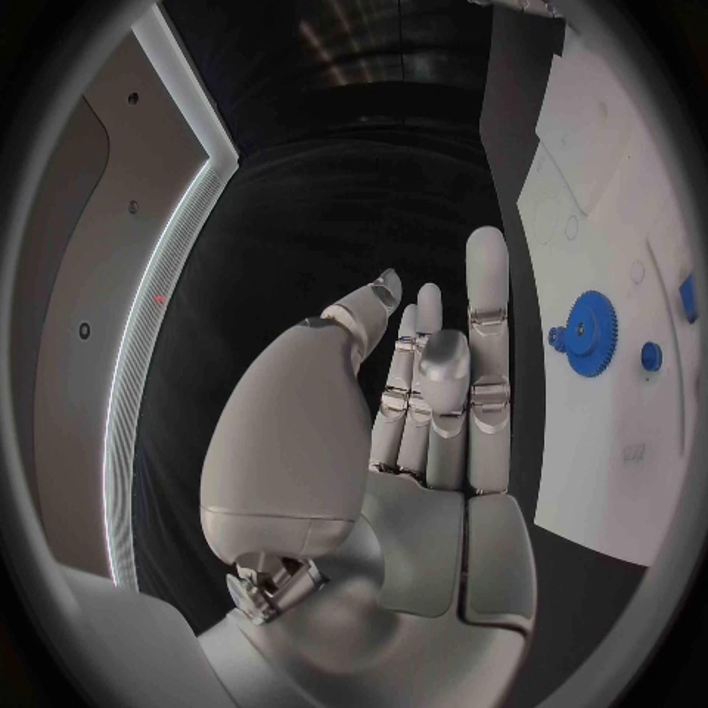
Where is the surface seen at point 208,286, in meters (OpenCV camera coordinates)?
(-0.780, -0.288, 0.860)

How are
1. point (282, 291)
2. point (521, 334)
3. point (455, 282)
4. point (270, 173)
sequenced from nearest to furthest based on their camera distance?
point (521, 334)
point (455, 282)
point (282, 291)
point (270, 173)

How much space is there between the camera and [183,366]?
770mm

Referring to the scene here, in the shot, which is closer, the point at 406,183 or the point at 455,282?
the point at 455,282

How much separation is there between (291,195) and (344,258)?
51.1 centimetres

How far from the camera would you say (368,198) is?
2.496ft

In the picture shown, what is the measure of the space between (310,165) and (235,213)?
1.685 feet

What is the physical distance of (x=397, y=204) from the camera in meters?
0.72

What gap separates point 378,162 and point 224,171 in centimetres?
126.0

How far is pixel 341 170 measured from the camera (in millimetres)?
849

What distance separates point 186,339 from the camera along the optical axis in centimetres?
80.9

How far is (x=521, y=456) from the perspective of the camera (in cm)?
21.1

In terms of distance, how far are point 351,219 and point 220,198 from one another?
1.17m

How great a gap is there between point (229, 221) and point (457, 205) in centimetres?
123.5

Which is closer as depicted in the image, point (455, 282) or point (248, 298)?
point (455, 282)

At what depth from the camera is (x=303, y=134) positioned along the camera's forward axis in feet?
3.41

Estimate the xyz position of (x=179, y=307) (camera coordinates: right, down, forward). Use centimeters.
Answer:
(-105.7, -22.8, 89.9)

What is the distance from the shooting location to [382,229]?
70.3cm

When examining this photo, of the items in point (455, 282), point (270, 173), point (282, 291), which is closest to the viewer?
point (455, 282)

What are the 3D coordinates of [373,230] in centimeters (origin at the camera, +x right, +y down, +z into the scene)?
(6.2, -38.0, 70.9)

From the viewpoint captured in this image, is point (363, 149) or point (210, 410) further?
point (363, 149)

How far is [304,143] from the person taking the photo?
101.7 cm

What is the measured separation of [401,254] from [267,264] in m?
0.56
